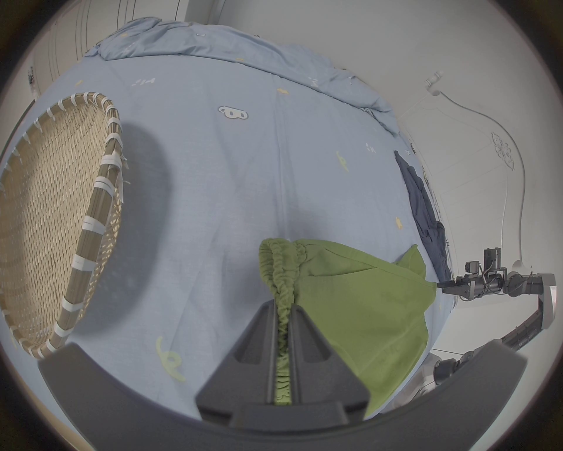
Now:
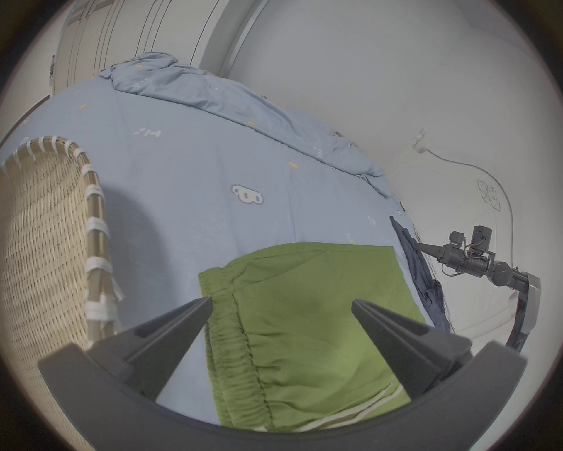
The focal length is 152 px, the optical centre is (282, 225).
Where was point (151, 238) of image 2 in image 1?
[152, 147]
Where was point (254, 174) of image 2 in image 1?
[241, 98]
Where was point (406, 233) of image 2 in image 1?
[411, 171]
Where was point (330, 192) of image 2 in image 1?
[322, 116]
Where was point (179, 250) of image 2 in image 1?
[173, 152]
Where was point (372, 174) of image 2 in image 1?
[378, 109]
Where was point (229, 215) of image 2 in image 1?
[216, 127]
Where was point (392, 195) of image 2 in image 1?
[402, 135]
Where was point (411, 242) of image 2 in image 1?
[416, 181]
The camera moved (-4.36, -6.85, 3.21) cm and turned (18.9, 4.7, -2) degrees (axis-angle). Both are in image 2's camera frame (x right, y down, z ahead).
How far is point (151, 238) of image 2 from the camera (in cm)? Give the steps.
Match in image 1: (152, 147)
Lens distortion: too large to triangulate
Depth ~ 12.4 cm
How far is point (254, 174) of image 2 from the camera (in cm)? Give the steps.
Match in image 1: (241, 98)
Lens distortion: too large to triangulate
Depth ~ 26.4 cm
